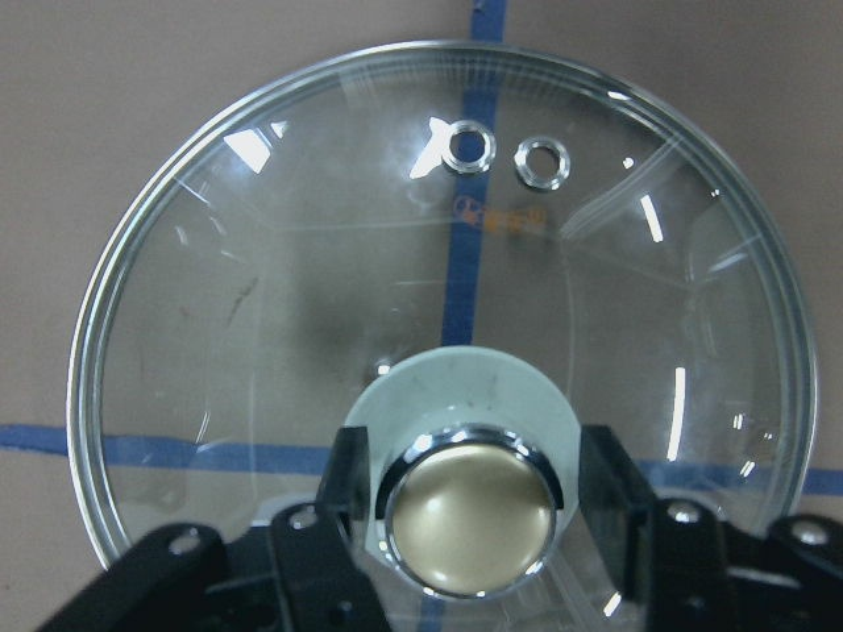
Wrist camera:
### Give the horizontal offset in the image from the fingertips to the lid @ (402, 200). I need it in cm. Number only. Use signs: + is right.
-2.2

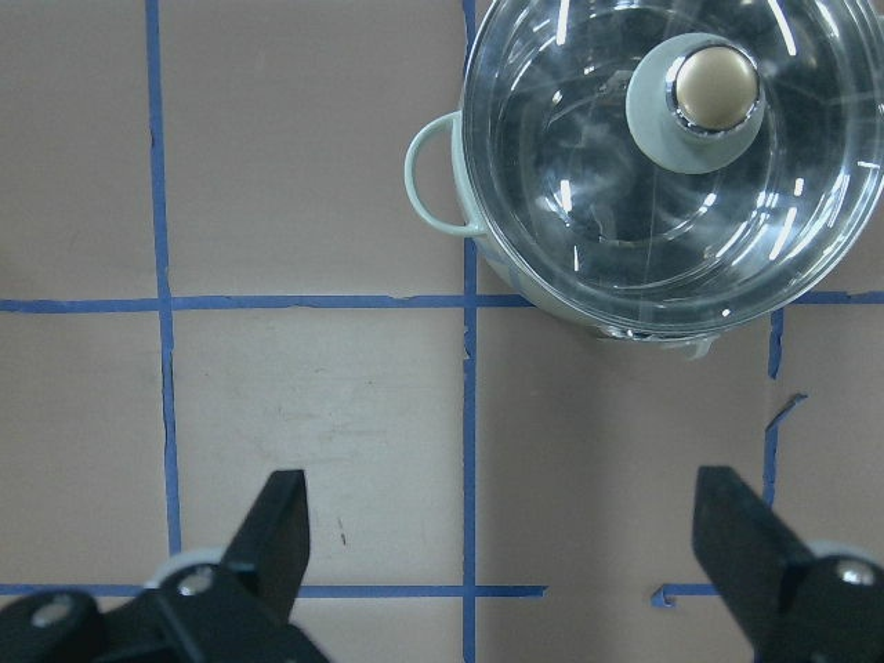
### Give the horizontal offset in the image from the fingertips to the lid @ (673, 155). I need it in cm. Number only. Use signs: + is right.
9.3

